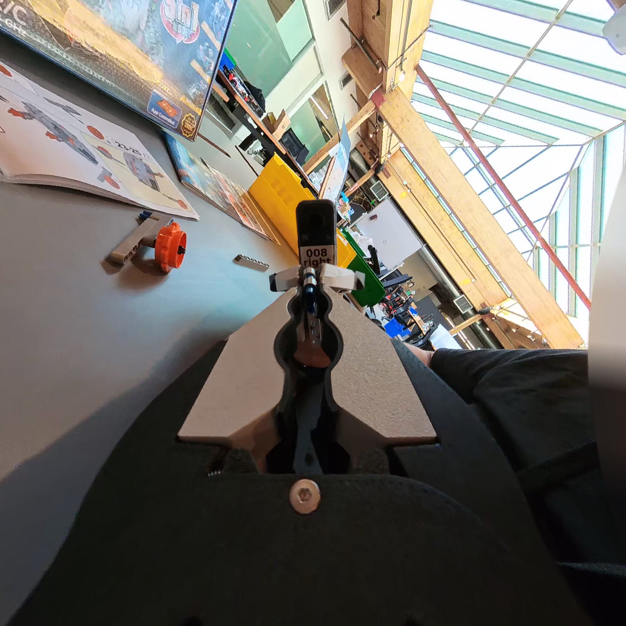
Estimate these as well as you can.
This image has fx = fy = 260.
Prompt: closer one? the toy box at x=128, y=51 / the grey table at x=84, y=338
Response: grey table

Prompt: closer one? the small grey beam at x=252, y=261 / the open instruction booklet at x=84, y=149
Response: open instruction booklet

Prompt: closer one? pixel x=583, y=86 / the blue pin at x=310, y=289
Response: blue pin at x=310, y=289

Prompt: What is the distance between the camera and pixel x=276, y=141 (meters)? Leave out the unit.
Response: 2.822

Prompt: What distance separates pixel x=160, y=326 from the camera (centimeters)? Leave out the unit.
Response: 18.0

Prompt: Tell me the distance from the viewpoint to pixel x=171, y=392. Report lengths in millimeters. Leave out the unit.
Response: 76

